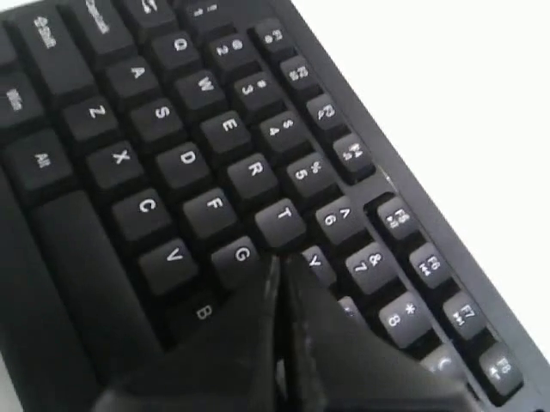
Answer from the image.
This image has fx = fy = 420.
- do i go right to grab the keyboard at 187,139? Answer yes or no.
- no
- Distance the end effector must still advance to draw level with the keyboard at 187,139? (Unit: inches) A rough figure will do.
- 2 in
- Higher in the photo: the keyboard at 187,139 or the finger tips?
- the keyboard at 187,139
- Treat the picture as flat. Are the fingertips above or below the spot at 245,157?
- below
